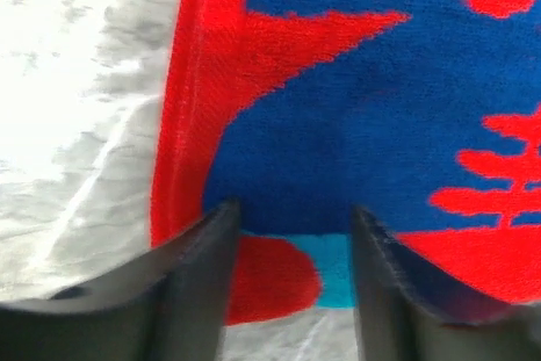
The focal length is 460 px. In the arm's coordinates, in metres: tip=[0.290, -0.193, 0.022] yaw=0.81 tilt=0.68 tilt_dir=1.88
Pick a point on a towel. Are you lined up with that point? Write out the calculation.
Towel: pixel (397, 65)
Spot straight below the gripper: (290, 211)
Offset right in the image ~ 0.037 m
Offset up in the image ~ 0.047 m
Image right, in the arm's axes = (cos(yaw), sin(yaw)) = (cos(0.81), sin(0.81)) = (0.689, 0.724)
Image up, in the arm's axes = (-sin(yaw), cos(yaw)) = (-0.724, 0.689)
Move = offset right * image right + offset up * image up = 0.037 * (0.689, 0.724) + 0.047 * (-0.724, 0.689) = (-0.009, 0.059) m
New position = tip + move = (0.290, -0.193) + (-0.009, 0.059) = (0.281, -0.134) m
Distance to move = sqrt((-0.009)**2 + 0.059**2) = 0.060 m
Lined up (within 0.02 m)? 0.060 >= 0.02, so no
